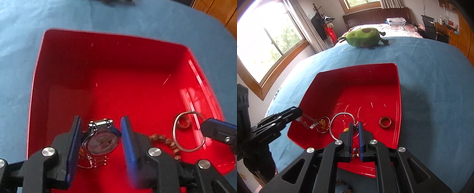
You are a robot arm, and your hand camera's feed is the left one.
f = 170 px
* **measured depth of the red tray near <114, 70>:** 29.1 cm.
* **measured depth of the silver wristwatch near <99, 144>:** 12.3 cm.
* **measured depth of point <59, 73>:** 25.2 cm.
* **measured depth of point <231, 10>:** 142.1 cm.
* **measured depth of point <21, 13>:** 30.7 cm.
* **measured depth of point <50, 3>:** 35.6 cm.
